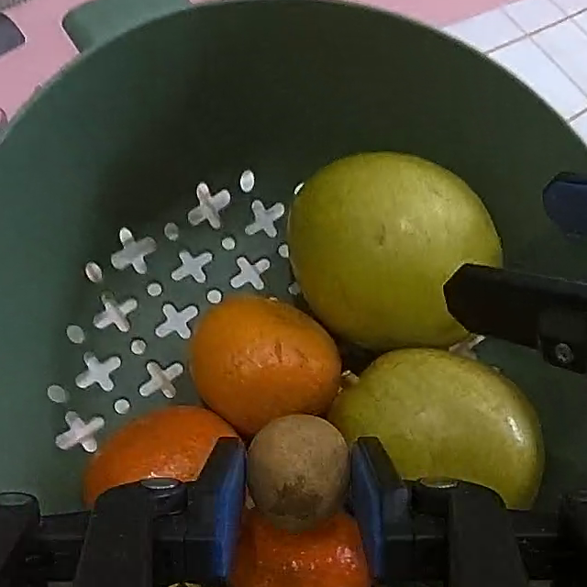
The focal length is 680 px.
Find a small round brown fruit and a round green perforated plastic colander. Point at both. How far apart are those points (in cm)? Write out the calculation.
Small round brown fruit: at (298, 474), depth ≈ 14.1 cm
Round green perforated plastic colander: at (138, 112), depth ≈ 18.3 cm
Difference across the image ≈ 10.0 cm
Depth difference = 18.3 - 14.1 = 4.2 cm
Straight-line distance = √(difference across the image² + depth difference²) = √(10.0² + 4.2²) = 10.8 cm
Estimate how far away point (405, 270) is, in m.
0.186
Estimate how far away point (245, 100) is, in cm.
20.4
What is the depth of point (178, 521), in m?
0.101
